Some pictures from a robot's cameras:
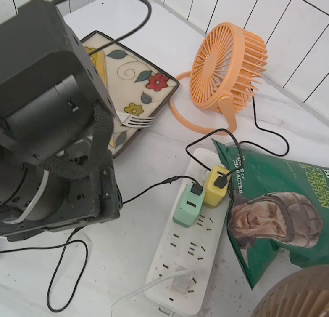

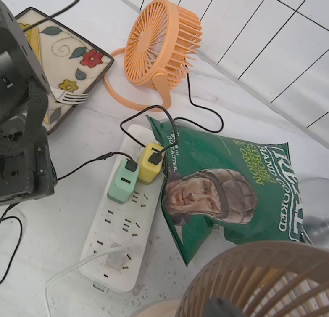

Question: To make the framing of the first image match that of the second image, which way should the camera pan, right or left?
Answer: Right.

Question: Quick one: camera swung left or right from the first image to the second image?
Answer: Right.

